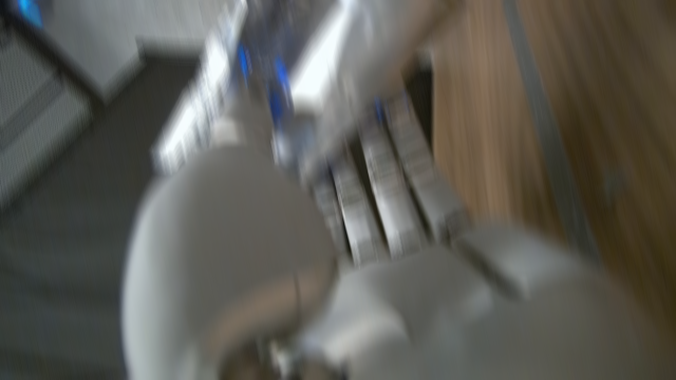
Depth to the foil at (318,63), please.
95mm.
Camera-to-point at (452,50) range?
496mm.
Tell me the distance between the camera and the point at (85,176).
512mm.
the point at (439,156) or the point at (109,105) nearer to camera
The point at (439,156).
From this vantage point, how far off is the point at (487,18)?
361mm.
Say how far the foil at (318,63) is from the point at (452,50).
532mm.
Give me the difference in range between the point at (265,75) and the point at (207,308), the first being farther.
60mm.
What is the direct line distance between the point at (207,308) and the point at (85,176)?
702mm.
